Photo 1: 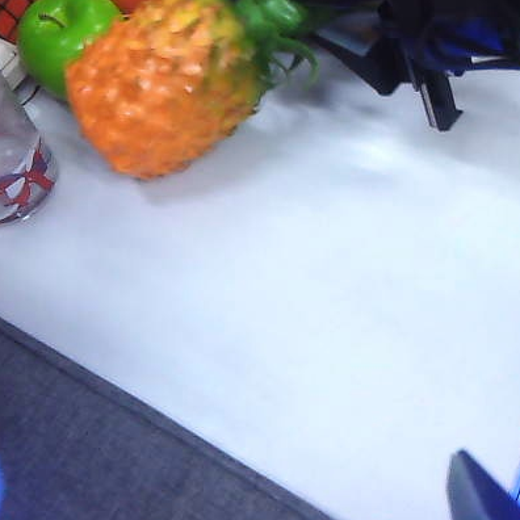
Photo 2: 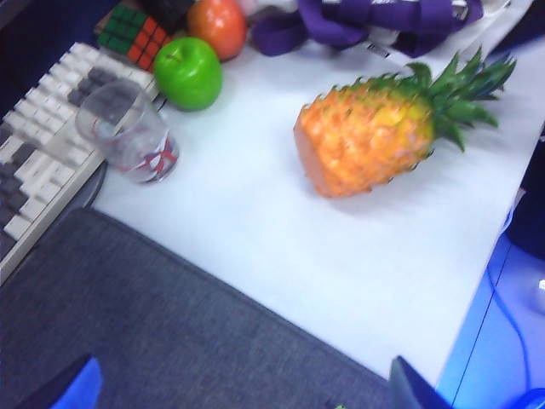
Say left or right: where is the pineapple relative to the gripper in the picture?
Right

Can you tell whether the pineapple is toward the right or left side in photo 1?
Left

